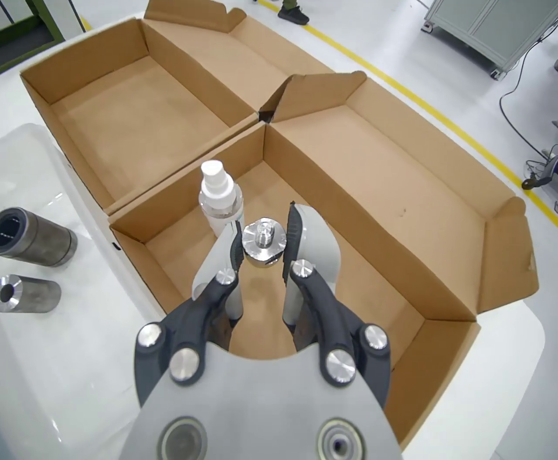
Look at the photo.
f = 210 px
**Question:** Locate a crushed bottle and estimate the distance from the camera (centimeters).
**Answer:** I can't spot any crushed bottle.

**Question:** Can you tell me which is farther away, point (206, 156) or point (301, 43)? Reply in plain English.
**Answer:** Point (301, 43) is more distant.

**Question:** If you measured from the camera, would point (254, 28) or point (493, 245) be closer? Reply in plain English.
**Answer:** Going with point (493, 245).

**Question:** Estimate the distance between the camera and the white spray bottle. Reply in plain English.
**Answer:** Close to 16.7 cm.

